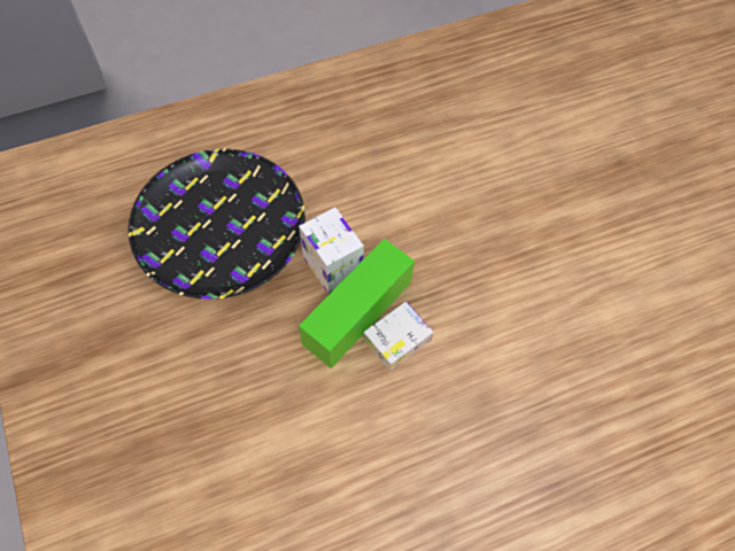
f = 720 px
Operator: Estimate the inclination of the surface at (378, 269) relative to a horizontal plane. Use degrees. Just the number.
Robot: 0
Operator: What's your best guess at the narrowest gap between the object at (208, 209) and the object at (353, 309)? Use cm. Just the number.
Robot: 8.7
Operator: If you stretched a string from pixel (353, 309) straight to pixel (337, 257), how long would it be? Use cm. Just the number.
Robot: 6.9
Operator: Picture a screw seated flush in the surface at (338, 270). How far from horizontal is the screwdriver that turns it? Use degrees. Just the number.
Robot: 0
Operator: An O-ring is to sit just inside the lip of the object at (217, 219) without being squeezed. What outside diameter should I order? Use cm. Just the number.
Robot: 24.0
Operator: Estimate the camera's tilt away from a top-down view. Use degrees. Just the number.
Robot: 27
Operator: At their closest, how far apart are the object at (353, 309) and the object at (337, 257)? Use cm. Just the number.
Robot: 0.5
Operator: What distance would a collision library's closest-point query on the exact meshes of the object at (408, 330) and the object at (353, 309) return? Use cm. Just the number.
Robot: 0.5
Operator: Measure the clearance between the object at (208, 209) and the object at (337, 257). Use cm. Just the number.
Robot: 0.7
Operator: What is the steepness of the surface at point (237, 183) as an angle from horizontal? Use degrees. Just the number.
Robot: 0
